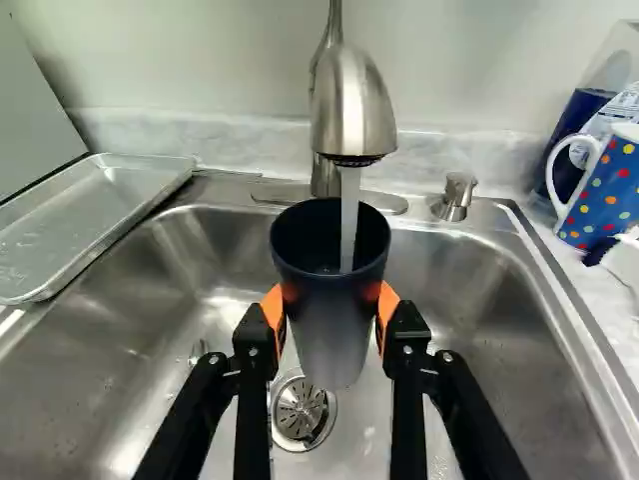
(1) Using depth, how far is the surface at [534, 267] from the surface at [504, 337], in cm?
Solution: They're about 9.7 centimeters apart.
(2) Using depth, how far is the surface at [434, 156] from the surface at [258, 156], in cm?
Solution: They're about 31.7 centimeters apart.
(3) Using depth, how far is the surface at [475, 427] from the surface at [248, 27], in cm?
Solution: They're about 50.0 centimeters apart.
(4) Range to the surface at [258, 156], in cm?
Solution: 45.0 centimeters from the camera.
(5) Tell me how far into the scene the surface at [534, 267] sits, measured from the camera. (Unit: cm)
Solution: Estimated at 29.7 centimeters.
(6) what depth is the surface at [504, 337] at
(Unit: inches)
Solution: Around 12.1 inches.
